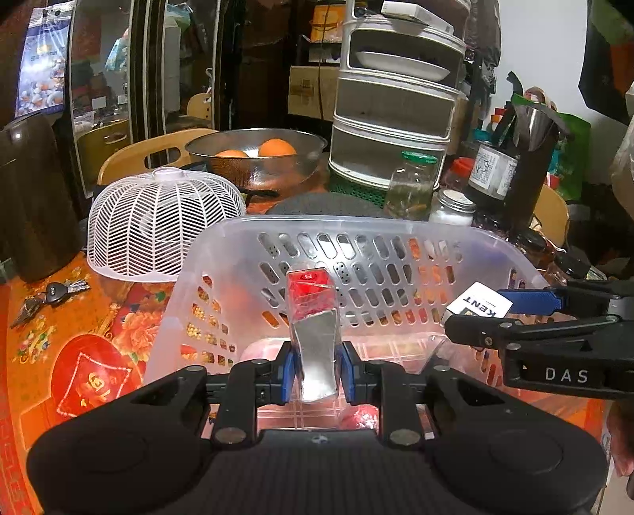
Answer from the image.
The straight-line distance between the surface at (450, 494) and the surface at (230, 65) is 1208 mm.
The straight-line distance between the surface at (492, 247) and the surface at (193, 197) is 312 mm.
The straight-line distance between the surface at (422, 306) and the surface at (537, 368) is 205 mm.
